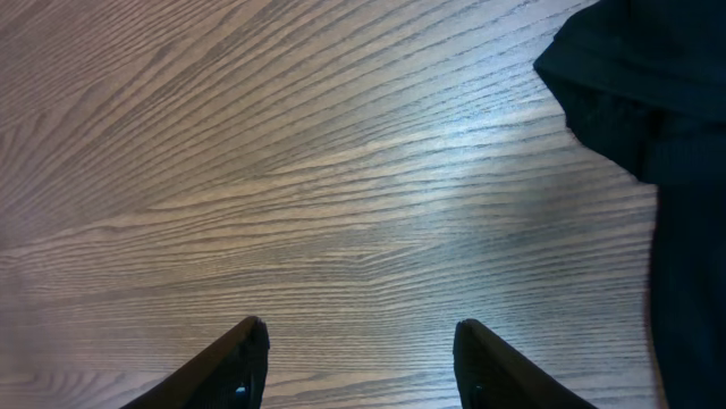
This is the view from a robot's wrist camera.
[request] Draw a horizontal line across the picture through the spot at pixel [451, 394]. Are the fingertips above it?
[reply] yes
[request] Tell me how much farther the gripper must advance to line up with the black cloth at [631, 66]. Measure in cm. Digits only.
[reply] 10.6
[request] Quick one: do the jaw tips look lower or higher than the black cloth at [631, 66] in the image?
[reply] lower
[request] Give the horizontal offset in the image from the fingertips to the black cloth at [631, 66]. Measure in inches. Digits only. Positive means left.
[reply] -4.9
